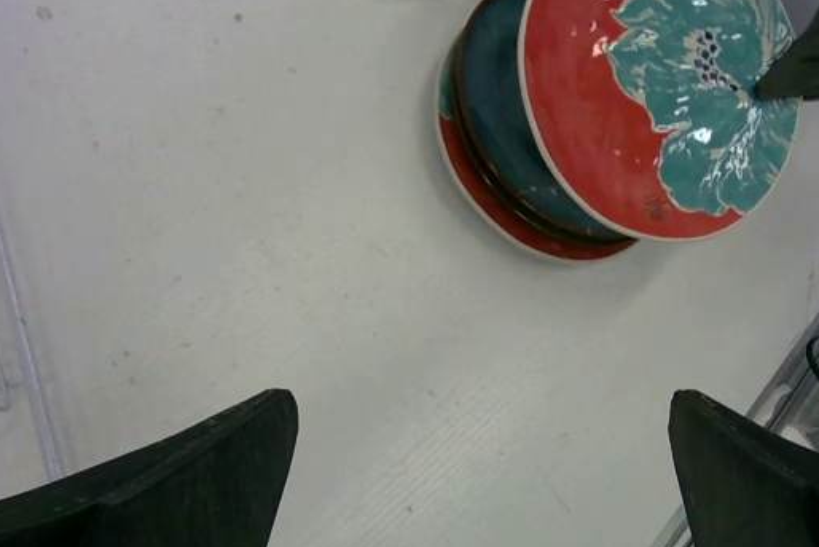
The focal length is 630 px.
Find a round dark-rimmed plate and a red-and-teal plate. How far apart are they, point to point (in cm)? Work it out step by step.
Round dark-rimmed plate: pixel (491, 110), depth ≈ 42.2 cm
Red-and-teal plate: pixel (647, 42), depth ≈ 41.0 cm
Offset across the image ≈ 11.2 cm
Depth offset = 42.2 - 41.0 = 1.2 cm
Straight-line distance = √(offset across the image² + depth offset²) = √(11.2² + 1.2²) = 11.3 cm
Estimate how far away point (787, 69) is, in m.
0.42
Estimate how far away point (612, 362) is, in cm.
50.2
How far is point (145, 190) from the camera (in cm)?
36.9
